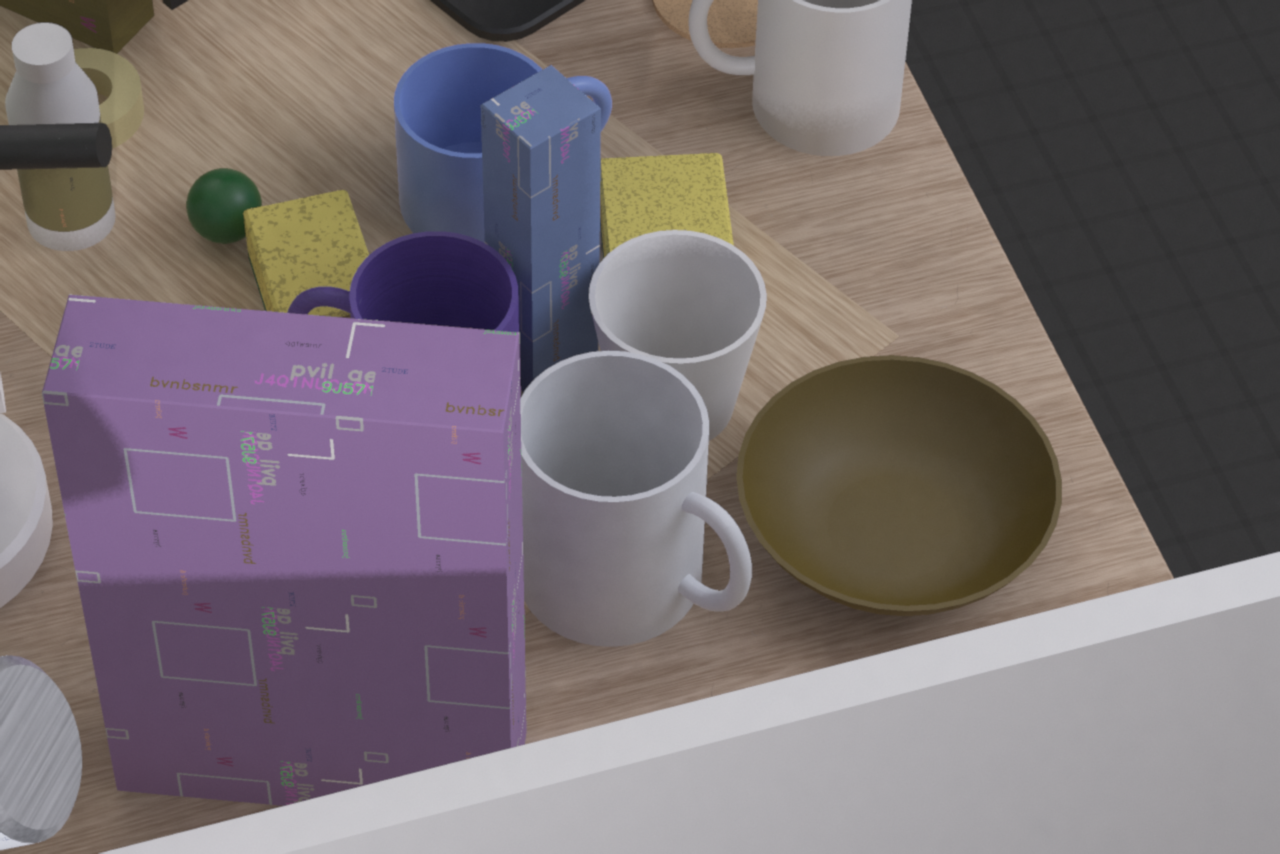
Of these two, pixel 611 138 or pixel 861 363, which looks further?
pixel 611 138

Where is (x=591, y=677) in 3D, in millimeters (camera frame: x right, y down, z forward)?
(-23, 120, 1609)

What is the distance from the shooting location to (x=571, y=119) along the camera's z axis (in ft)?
5.194

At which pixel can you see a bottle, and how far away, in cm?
[58, 99], 169.9 cm

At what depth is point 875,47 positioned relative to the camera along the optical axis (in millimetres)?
1773

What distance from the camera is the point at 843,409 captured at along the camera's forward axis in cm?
168.8

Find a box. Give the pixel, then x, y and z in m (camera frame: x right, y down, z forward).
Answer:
[291,543], at (-0.145, 0.048, 1.401)

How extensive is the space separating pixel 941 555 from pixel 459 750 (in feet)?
0.928

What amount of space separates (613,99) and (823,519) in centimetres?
31.2

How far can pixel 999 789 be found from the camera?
1375mm

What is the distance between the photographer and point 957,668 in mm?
1304

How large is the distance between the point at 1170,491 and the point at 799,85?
3.451 ft

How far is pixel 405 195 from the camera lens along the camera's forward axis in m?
1.774

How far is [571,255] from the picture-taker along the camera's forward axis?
5.420 feet

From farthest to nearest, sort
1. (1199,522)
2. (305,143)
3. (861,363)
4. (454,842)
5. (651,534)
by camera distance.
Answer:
(1199,522) → (305,143) → (861,363) → (651,534) → (454,842)

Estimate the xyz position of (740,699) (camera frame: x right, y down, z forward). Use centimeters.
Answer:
(3.9, 10.5, 129.3)

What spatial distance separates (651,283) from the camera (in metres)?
1.696

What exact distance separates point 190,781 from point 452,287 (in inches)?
11.40

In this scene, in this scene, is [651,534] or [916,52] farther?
[916,52]
